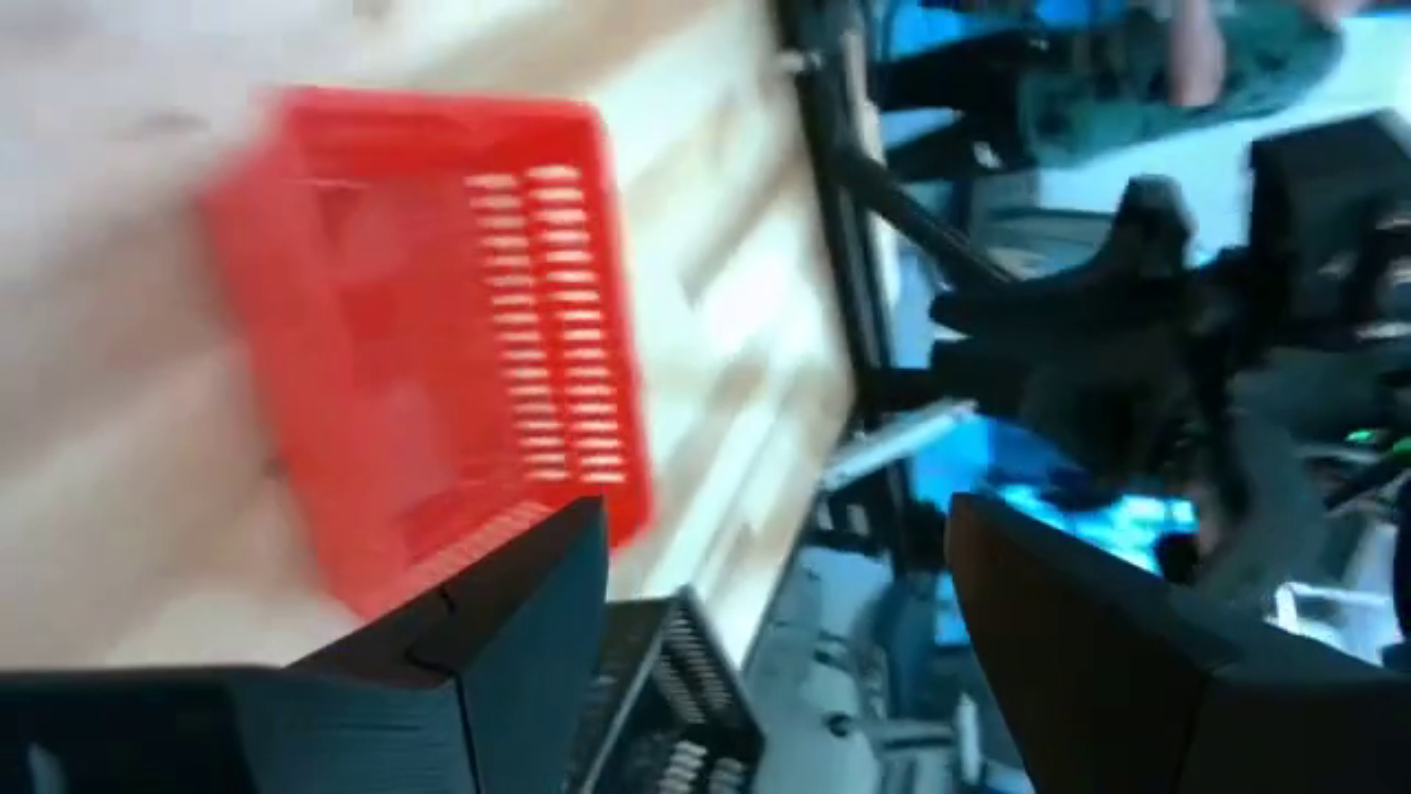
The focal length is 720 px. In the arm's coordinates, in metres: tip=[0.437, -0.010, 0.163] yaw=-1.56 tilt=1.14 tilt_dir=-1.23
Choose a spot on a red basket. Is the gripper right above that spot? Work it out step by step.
Red basket: at (413, 221)
Spot straight below the gripper: (178, 467)
Offset right in the image ≈ 0.073 m
Offset up in the image ≈ 0.074 m
Image right, in the arm's axes = (cos(yaw), sin(yaw)) = (cos(-1.56), sin(-1.56)) = (0.011, -1.000)
Image up, in the arm's axes = (-sin(yaw), cos(yaw)) = (1.000, 0.011)
Move = offset right * image right + offset up * image up = 0.073 * (0.011, -1.000) + 0.074 * (1.000, 0.011) = (0.075, -0.072) m
Target = tip + move = (0.437, -0.010) + (0.075, -0.072) = (0.512, -0.082) m
Distance to move = sqrt(0.075^2 + (-0.072)^2) = 0.104 m
Lined up (within 0.02 m)? 0.104 >= 0.02, so no
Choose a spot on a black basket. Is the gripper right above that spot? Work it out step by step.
Black basket: at (669, 728)
Spot straight below the gripper: (178, 467)
Offset right in the image ≈ 0.239 m
Offset up in the image ≈ -0.179 m
Image right, in the arm's axes = (cos(yaw), sin(yaw)) = (cos(-1.56), sin(-1.56)) = (0.011, -1.000)
Image up, in the arm's axes = (-sin(yaw), cos(yaw)) = (1.000, 0.011)
Move = offset right * image right + offset up * image up = 0.239 * (0.011, -1.000) + (-0.179) * (1.000, 0.011) = (-0.176, -0.241) m
Target = tip + move = (0.437, -0.010) + (-0.176, -0.241) = (0.261, -0.251) m
Distance to move = sqrt((-0.176)^2 + (-0.241)^2) = 0.298 m
Lined up (within 0.02 m)? 0.298 >= 0.02, so no
